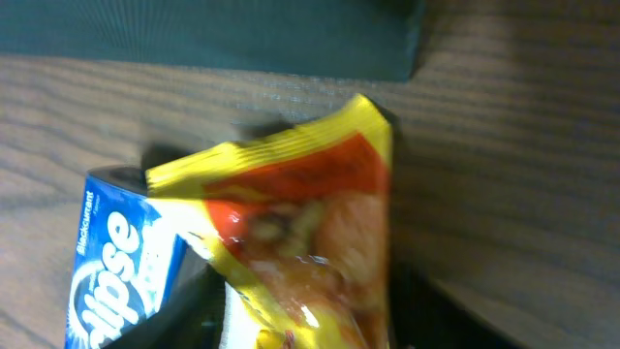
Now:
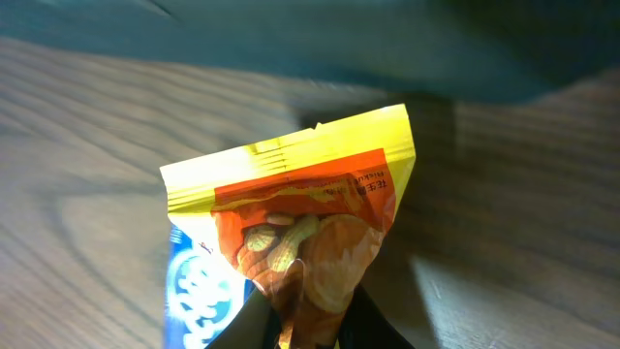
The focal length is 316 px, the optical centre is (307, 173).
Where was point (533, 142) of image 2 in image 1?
[428, 119]
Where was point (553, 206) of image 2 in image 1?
[452, 183]
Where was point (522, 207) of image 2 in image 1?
[424, 187]
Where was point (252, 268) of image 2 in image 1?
moved
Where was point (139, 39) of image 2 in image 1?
[20, 32]
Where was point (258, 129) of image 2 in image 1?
[159, 124]
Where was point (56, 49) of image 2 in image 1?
out of view
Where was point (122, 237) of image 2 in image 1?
[19, 259]
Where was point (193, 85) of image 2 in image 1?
[86, 82]
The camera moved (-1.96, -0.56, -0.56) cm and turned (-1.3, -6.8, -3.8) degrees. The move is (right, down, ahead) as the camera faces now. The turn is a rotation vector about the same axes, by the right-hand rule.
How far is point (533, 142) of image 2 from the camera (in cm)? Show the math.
In image 1: (428, 119)
Lens distortion: small
Without the rotation = (428, 119) rotated by (1.3, 6.8, 3.8) degrees = (478, 118)
Disparity in x = 478 - 533 = -55 px
Pixels from centre = 478 - 307 = 171 px
Depth = (focal length · move right - pixels from centre · move ahead) / disparity = (316 · (-1.96) - 171 · (-0.56)) / (-55) = (-619.36 - (-95.76)) / (-55) = -523.6 / (-55) = 9.5 cm
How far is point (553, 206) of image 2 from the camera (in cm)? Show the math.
In image 1: (452, 183)
Lens distortion: small
Without the rotation = (452, 183) rotated by (1.3, 6.8, 3.8) degrees = (499, 188)
Disparity in x = 499 - 553 = -54 px
Pixels from centre = 499 - 307 = 192 px
Depth = (focal length · move right - pixels from centre · move ahead) / disparity = (316 · (-1.96) - 192 · (-0.56)) / (-54) = (-619.36 - (-107.52)) / (-54) = -511.84 / (-54) = 9.5 cm
